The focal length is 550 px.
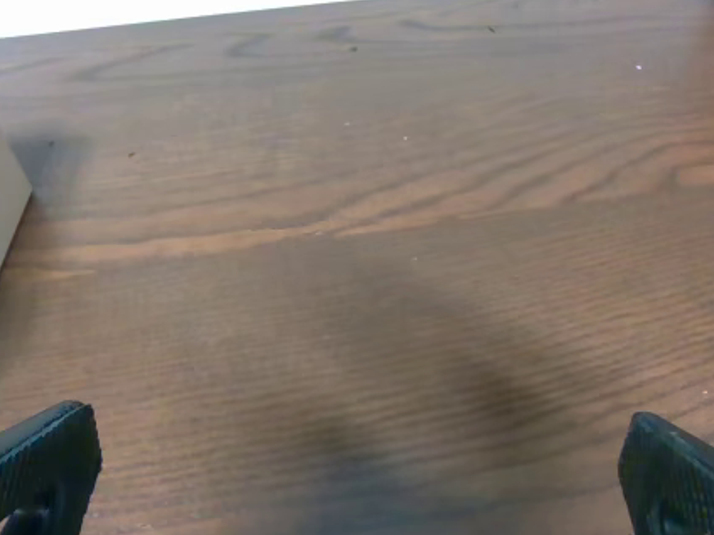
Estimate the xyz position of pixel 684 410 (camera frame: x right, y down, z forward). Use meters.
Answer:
(0.145, 0.064, 0.245)

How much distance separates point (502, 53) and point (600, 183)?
187 millimetres

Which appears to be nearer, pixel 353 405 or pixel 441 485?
pixel 441 485

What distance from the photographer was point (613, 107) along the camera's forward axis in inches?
16.32

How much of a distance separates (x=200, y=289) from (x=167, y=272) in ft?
0.080

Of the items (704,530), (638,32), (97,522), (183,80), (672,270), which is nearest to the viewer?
(704,530)

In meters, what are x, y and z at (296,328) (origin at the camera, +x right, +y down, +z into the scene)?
(-0.031, 0.031, 0.281)

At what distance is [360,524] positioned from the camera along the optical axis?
216 millimetres

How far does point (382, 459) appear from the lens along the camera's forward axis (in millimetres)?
233

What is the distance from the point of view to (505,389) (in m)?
0.255

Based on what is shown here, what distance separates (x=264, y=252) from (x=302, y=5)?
0.358 meters

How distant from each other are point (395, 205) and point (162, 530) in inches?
8.54

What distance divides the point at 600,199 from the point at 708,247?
0.065m

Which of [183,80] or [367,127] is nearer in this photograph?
[367,127]

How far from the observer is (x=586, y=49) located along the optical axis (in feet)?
1.575

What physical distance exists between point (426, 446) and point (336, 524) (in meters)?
0.049

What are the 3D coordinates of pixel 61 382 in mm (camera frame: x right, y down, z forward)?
(-142, 55, 262)

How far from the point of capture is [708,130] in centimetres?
39.0

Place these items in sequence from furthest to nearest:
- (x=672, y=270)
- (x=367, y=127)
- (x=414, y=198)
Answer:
(x=367, y=127)
(x=414, y=198)
(x=672, y=270)

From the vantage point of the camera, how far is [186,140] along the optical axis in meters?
0.399

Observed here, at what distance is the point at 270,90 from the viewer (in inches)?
17.47

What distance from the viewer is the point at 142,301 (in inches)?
11.65

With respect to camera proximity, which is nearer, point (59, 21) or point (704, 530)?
point (704, 530)
